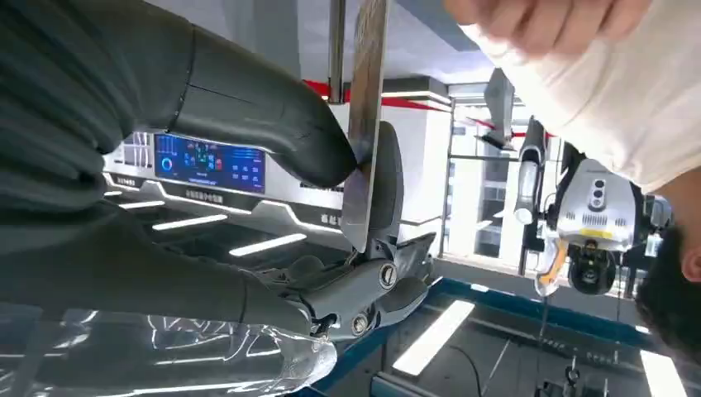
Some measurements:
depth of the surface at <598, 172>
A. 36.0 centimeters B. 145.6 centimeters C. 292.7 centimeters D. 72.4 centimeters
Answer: B
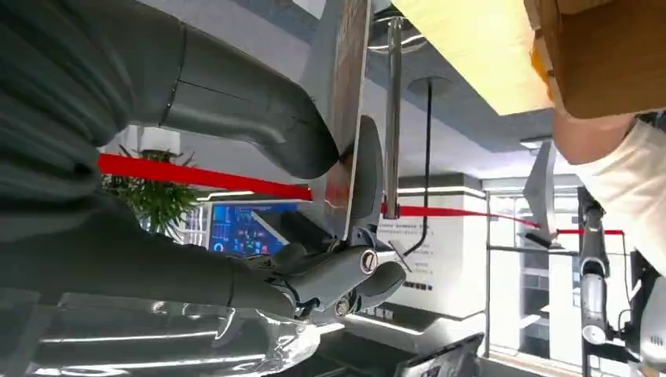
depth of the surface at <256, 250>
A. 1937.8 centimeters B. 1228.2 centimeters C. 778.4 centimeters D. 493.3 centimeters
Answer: C
